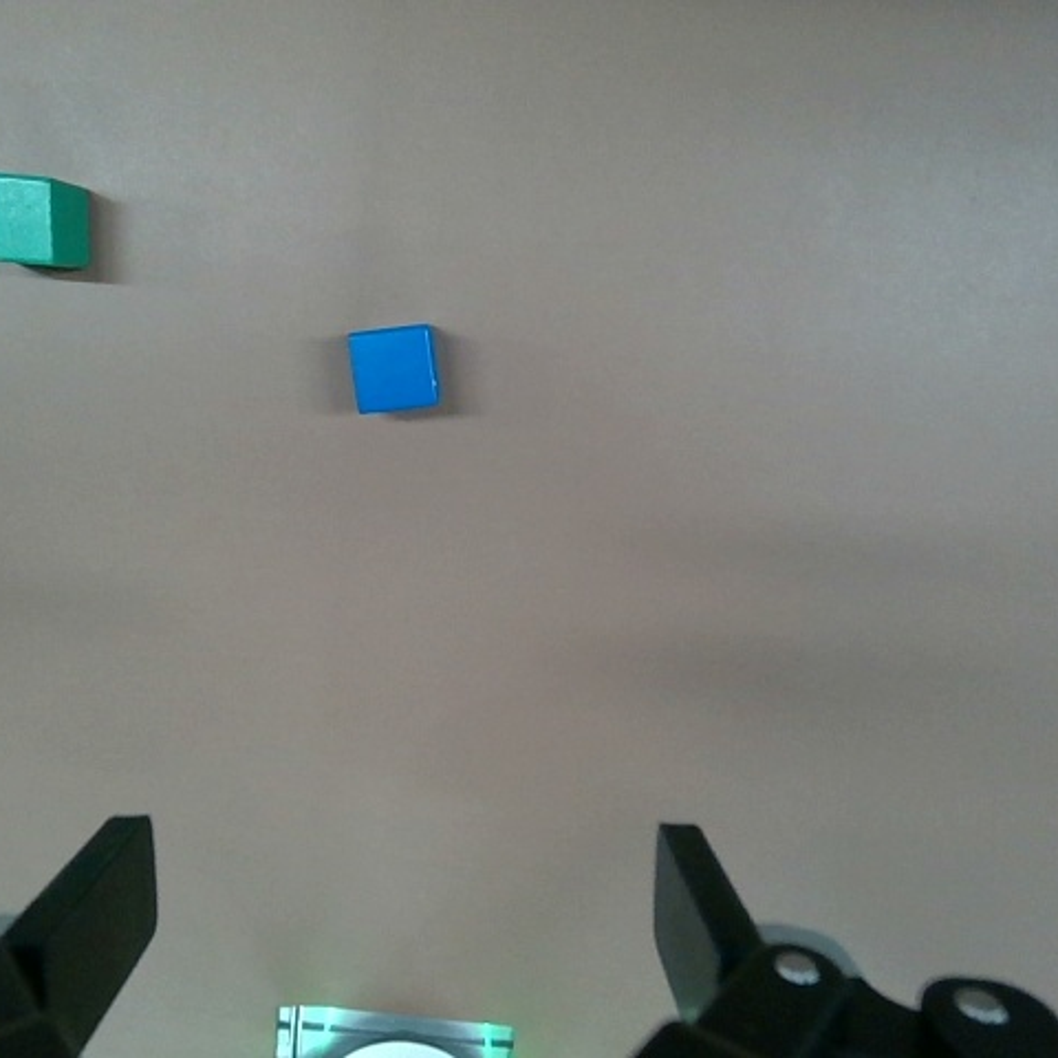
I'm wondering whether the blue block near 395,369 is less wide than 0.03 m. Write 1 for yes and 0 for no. 0
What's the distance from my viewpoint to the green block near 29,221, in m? I'd estimate 0.497 m.
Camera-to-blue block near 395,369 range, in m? 0.521 m, roughly.
